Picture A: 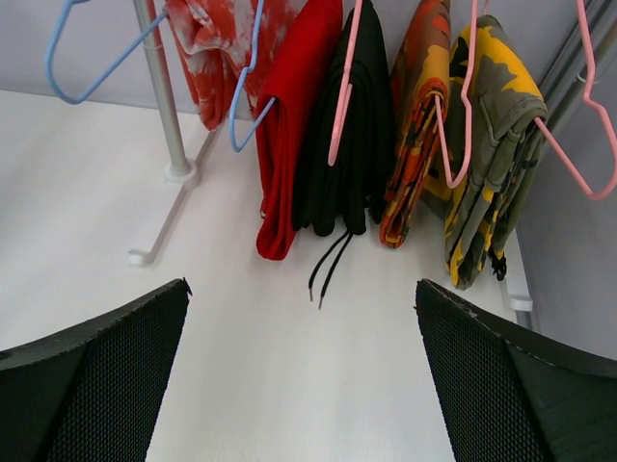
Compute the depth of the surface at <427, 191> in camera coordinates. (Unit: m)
Approximately 0.593 m.
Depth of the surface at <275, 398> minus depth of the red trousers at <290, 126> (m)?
Approximately 0.102 m.
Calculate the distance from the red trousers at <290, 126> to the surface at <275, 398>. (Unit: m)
Approximately 0.324 m.
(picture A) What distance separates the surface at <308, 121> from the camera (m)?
Approximately 0.396 m.
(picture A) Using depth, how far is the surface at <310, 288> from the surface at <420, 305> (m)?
Approximately 0.408 m.
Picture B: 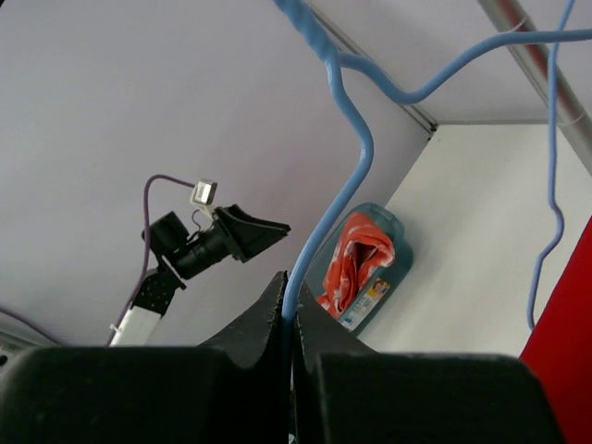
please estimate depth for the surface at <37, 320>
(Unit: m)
Approximately 0.841 m.
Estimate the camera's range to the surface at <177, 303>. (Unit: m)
Approximately 0.935 m.
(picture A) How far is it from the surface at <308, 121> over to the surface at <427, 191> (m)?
Approximately 0.276 m.
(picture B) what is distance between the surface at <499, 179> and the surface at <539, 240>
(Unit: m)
Approximately 0.173 m.
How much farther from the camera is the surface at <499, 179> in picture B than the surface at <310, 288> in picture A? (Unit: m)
0.145 m.
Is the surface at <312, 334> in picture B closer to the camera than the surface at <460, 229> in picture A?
Yes.
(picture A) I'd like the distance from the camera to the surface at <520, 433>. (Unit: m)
Approximately 0.078 m.
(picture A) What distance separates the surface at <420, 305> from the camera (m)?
Approximately 0.145 m.
